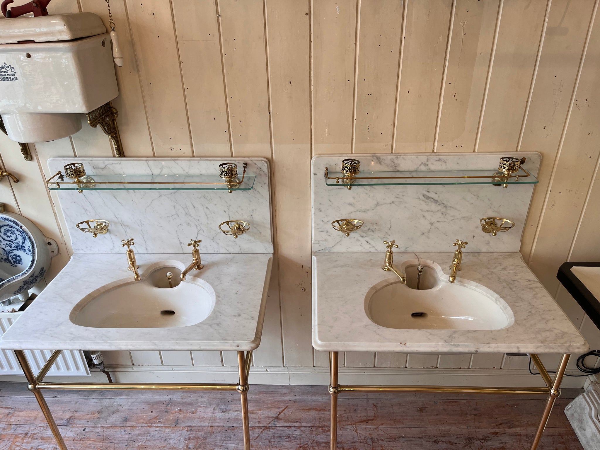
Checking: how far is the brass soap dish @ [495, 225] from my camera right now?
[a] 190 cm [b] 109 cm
a

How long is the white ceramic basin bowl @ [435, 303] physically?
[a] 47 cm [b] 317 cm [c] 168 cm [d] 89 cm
a

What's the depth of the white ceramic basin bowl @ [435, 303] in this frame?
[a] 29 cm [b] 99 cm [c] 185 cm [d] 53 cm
c

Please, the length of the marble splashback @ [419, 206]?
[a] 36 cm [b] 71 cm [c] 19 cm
b

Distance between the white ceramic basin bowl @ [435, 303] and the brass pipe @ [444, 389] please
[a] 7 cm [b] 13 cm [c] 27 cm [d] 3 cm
c

